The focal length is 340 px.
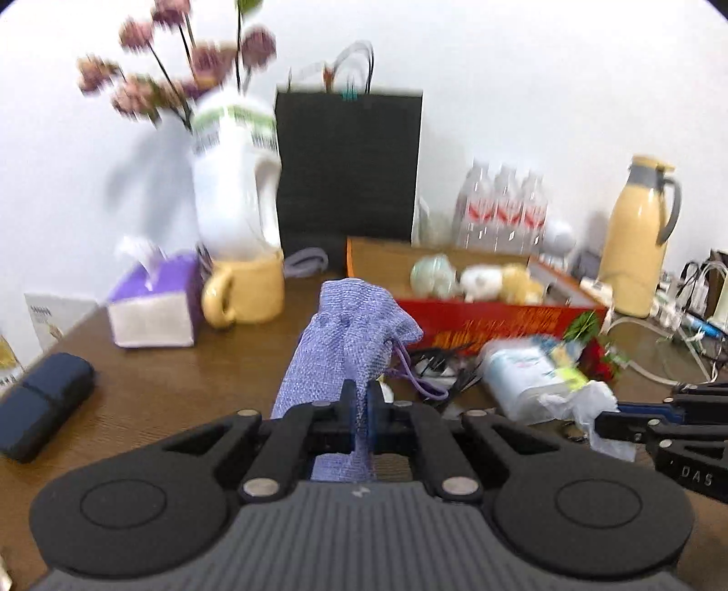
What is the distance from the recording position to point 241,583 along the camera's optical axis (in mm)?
33

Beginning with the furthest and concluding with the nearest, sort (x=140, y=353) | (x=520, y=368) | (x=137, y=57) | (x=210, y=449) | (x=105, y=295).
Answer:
(x=105, y=295)
(x=137, y=57)
(x=140, y=353)
(x=520, y=368)
(x=210, y=449)

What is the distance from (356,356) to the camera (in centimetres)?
17.1

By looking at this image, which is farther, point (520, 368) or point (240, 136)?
point (240, 136)

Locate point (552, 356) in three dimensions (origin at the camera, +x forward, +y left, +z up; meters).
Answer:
(0.333, -0.210, -0.057)

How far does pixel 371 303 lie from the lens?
0.195m

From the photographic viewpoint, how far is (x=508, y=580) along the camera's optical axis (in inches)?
1.32

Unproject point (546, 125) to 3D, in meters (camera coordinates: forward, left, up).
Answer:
(0.578, -0.394, 0.385)

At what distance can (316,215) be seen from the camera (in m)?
0.565

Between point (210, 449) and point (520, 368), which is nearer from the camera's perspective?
point (210, 449)

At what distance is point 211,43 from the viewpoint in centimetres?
35.6

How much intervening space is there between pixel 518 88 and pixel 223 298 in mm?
680

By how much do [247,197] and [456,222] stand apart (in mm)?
438

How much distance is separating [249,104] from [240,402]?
34.2 cm

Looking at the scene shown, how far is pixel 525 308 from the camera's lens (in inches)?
13.31

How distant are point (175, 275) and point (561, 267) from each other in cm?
72.4

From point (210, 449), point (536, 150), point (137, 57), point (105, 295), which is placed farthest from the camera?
point (105, 295)

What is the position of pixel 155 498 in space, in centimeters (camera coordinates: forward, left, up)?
(4.7, 3.8, -3.6)

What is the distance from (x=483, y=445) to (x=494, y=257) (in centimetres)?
52.3

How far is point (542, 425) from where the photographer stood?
263 millimetres

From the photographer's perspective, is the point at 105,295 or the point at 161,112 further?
the point at 105,295

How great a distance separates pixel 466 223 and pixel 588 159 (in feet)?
1.185

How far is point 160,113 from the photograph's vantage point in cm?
42.9
